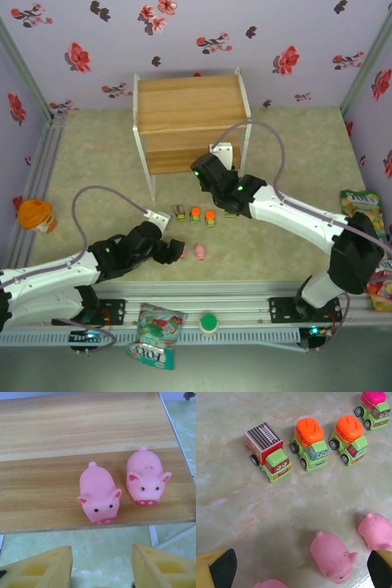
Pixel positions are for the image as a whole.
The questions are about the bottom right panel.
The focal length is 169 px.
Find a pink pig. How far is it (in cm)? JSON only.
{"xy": [332, 557], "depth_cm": 14.5}
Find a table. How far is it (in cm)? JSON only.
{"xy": [207, 503], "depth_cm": 16.7}
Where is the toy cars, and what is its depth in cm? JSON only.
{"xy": [311, 441], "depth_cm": 17.6}
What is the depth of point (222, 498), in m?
0.172
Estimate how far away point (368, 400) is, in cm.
21.8
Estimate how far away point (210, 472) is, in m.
0.179
